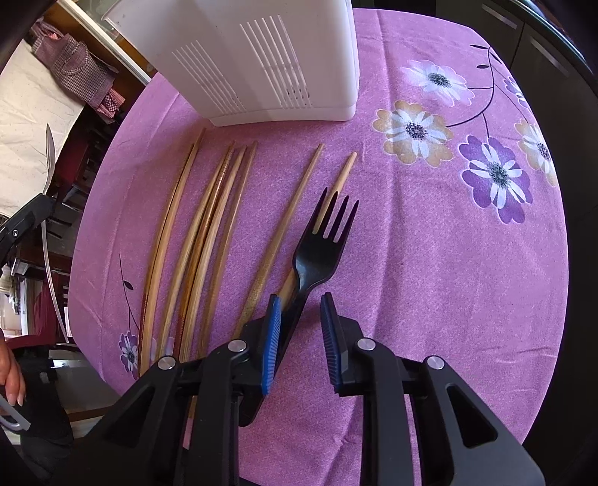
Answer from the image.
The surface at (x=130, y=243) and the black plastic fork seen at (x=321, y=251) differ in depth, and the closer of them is the black plastic fork seen at (x=321, y=251).
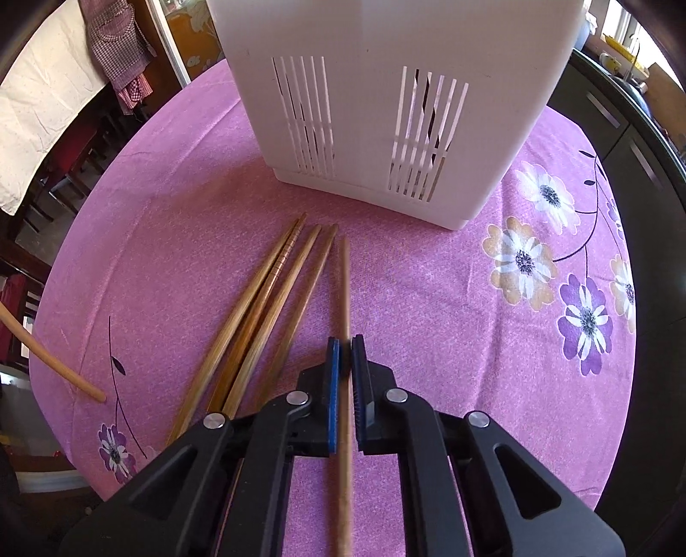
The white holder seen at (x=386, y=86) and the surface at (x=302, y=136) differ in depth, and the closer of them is the white holder seen at (x=386, y=86).
